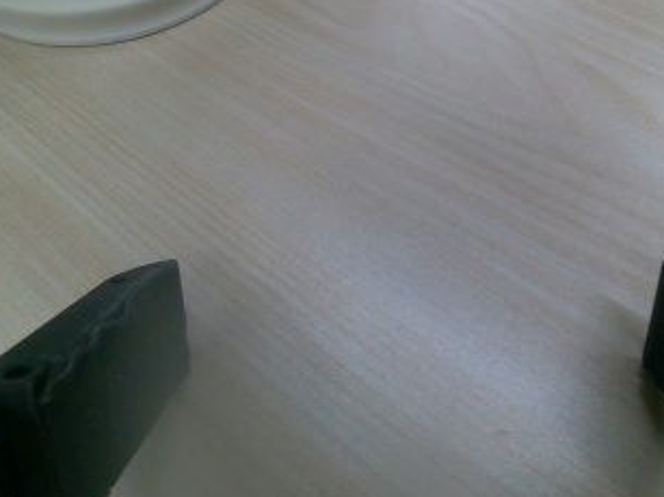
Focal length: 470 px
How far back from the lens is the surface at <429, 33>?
~142 mm

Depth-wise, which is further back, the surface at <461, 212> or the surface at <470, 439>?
the surface at <461, 212>

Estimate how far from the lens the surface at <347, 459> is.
~88 mm

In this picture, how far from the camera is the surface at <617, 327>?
~96 mm

